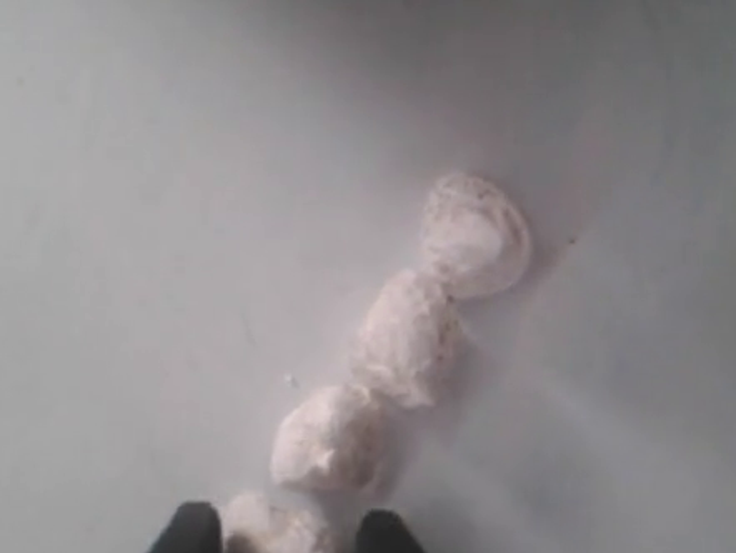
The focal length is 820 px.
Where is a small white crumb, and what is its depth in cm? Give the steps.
Pixel: (332, 440)
Endpoints: (275, 438), (385, 438)
Span in the image = 385 − 275 = 110 px
Physical span ≈ 1.7 cm
Distance = focal length × physical span / span in the image = 820 × 1.7 / 110 = 12.7 cm
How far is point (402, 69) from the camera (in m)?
0.133
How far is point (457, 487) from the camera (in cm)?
13.0
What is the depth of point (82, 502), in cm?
12.9
